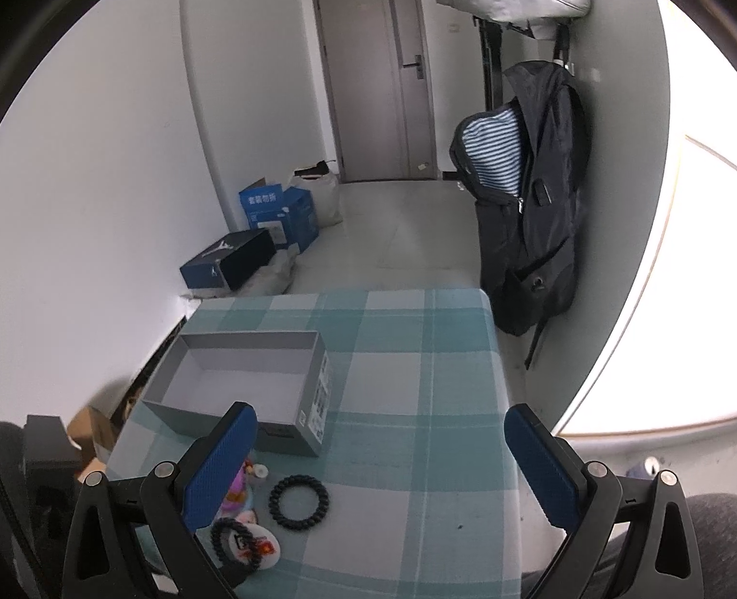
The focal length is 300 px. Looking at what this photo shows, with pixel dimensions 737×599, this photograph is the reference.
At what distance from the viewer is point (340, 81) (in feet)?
6.36

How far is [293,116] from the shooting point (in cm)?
174.1

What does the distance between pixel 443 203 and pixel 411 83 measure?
1.07m

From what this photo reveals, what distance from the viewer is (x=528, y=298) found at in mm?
411

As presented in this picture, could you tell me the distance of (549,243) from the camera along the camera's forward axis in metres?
0.38

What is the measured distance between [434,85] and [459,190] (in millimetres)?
880

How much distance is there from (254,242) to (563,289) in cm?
108.0

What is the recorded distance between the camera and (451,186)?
2081 millimetres

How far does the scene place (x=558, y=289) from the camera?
1.311ft

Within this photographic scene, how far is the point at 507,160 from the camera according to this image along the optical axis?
36.5 centimetres

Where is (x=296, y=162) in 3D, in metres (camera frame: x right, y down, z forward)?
(-0.504, -0.960, 1.874)

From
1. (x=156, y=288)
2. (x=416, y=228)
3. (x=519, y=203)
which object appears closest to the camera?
(x=519, y=203)

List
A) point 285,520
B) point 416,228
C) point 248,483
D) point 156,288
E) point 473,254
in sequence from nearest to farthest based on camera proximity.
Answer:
point 285,520
point 248,483
point 156,288
point 473,254
point 416,228

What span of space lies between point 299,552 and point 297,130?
221.9cm

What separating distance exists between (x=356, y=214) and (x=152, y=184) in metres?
1.21

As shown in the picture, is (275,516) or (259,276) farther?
(259,276)

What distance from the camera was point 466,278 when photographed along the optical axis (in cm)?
112.1

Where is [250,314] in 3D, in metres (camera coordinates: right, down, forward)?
(-0.170, 0.020, 0.404)

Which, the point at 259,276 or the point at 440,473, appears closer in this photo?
the point at 440,473

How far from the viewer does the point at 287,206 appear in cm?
133.0

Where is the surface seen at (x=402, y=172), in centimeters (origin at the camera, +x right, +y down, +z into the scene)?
(27.6, -107.1, 232.2)

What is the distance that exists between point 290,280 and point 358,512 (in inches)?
46.49
